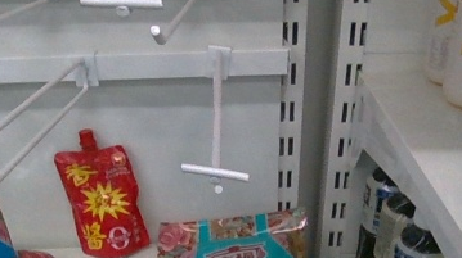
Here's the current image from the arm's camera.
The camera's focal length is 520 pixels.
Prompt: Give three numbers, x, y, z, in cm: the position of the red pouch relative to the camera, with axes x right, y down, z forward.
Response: (-18.5, -0.8, 64.9)

